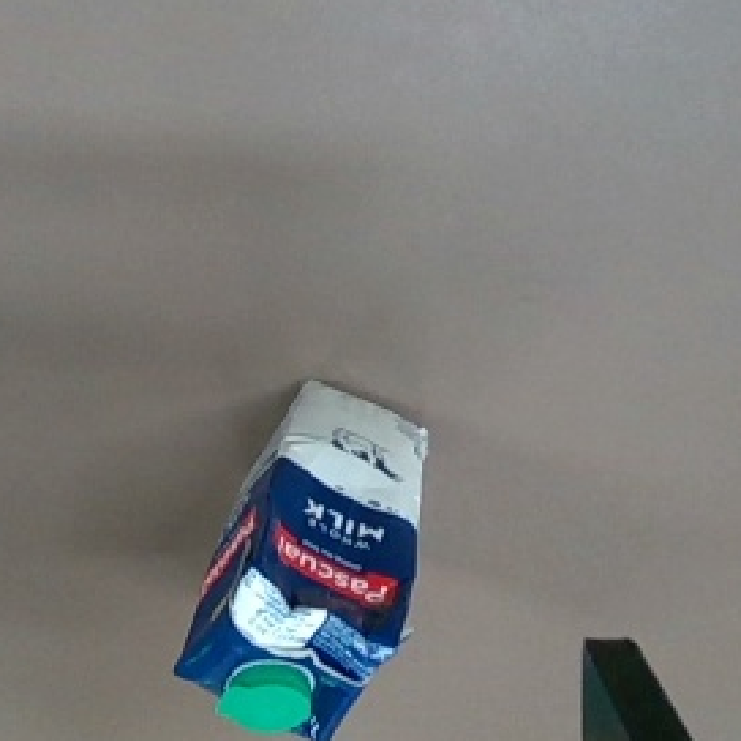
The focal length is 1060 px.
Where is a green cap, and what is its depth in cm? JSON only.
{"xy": [265, 696], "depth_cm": 38.9}
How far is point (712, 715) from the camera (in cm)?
60.9
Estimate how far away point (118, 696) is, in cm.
61.8
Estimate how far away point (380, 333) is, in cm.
56.9
